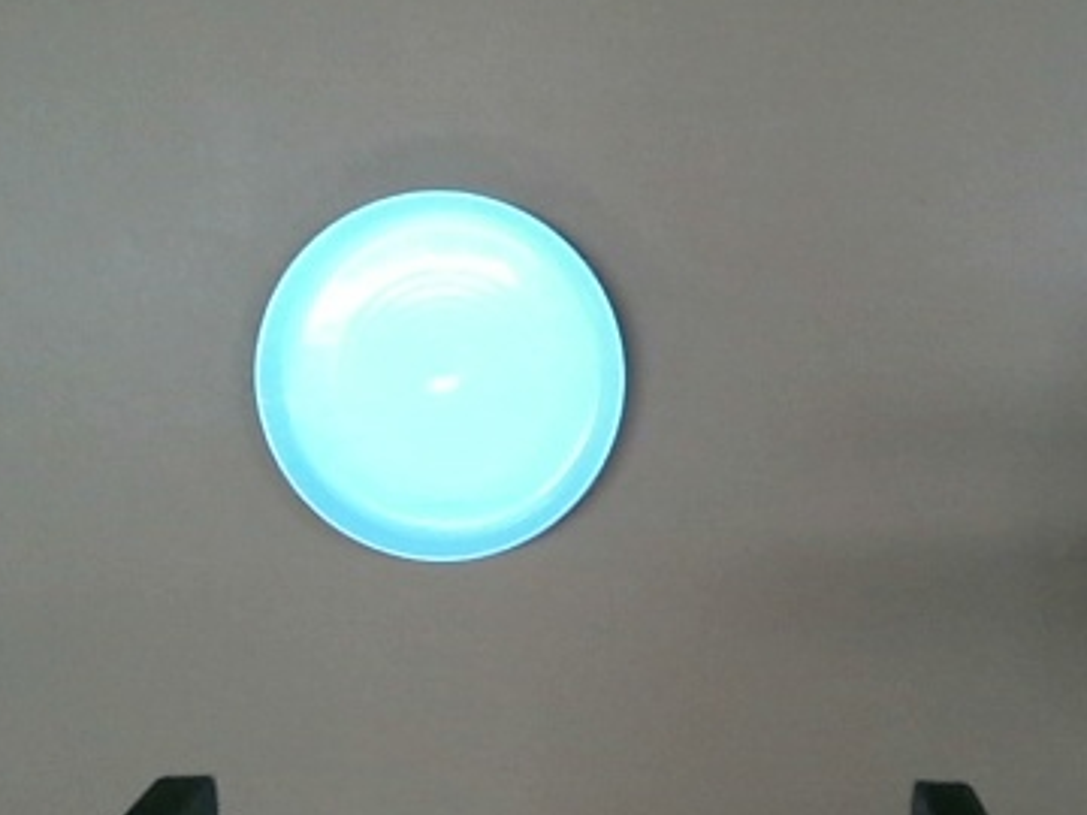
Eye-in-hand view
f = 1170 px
Q1. Width across the blue plate, please. I need it in centimeters.
A1. 18.8

Q2. How far off is the blue plate from whoever took this picture? I need it in centimeters.
A2. 59.8

